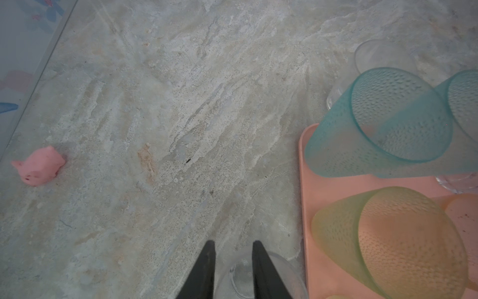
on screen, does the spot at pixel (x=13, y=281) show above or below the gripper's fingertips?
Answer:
In the picture, the spot at pixel (x=13, y=281) is below the gripper's fingertips.
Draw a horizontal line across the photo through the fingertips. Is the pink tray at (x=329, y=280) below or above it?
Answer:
The pink tray at (x=329, y=280) appears below the fingertips in the photo.
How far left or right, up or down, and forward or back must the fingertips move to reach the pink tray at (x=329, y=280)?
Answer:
The fingertips need to go 111 mm right, 124 mm down and 49 mm forward.
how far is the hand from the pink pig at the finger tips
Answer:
270 mm.
